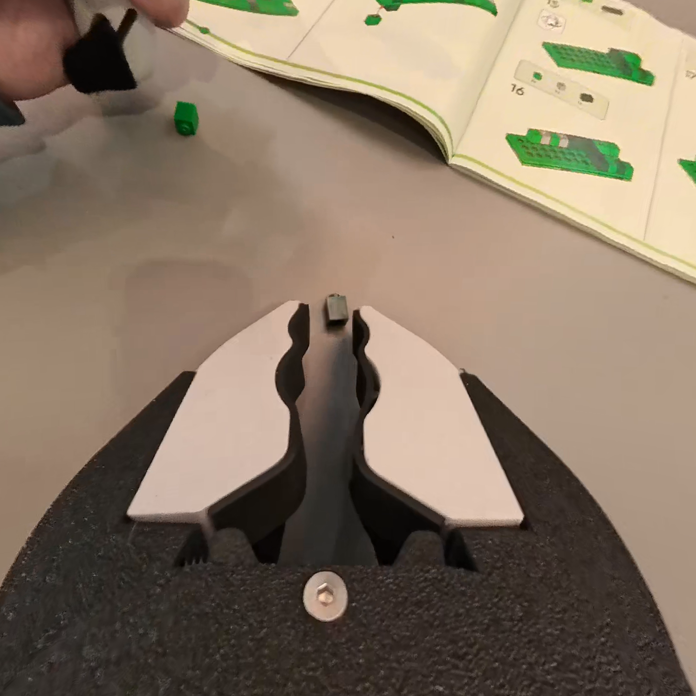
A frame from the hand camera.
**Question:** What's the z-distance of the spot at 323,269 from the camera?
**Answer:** 0.159 m

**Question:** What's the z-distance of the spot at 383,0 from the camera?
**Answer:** 0.192 m

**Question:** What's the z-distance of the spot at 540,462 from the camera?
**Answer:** 0.075 m

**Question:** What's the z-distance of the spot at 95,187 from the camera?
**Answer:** 0.150 m

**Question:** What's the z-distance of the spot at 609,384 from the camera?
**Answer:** 0.169 m

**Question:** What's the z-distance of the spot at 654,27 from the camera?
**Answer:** 0.239 m

